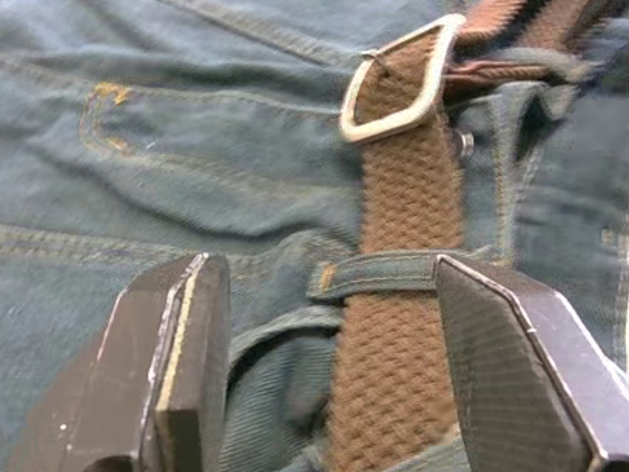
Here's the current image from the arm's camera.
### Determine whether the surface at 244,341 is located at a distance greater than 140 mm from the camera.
yes

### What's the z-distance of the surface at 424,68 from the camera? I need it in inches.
Its depth is about 9.1 in.

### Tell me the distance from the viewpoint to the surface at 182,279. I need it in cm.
It's roughly 8.1 cm from the lens.

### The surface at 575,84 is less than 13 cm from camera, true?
no

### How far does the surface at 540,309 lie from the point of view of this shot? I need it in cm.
I'd say 7.6 cm.

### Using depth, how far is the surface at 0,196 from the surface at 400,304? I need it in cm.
About 15.9 cm.

